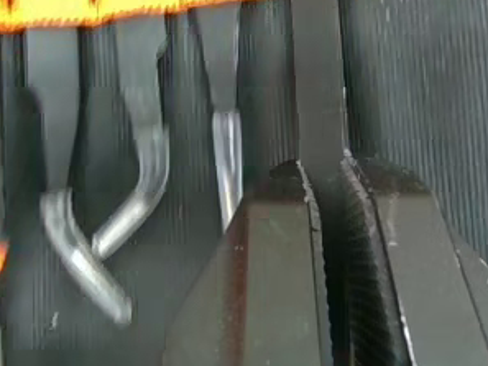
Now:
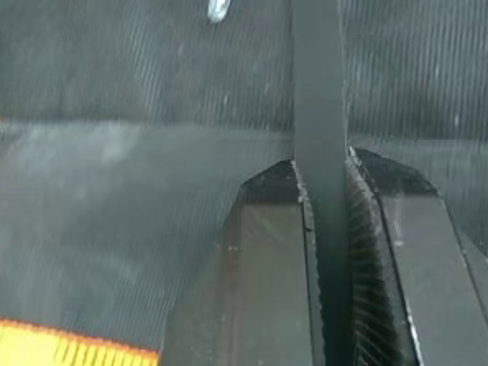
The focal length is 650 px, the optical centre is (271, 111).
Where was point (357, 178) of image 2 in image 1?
on the gripper
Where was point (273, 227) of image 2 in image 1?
on the gripper
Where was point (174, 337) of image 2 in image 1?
on the gripper
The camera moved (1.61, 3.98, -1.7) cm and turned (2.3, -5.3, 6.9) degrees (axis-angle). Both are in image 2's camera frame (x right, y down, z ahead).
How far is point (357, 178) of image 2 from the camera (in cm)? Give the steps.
Match in image 1: it moves with the camera, so can't triangulate
Depth by eye ≈ 8.5 cm
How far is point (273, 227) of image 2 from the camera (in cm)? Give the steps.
Match in image 1: it moves with the camera, so can't triangulate
Depth by eye ≈ 7.3 cm
